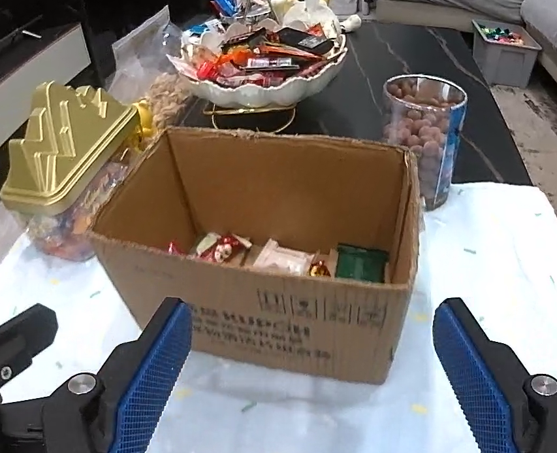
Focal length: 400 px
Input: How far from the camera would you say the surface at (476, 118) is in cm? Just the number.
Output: 61.0
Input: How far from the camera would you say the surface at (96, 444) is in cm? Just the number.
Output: 7.1
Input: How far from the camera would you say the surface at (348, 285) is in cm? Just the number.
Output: 22.4
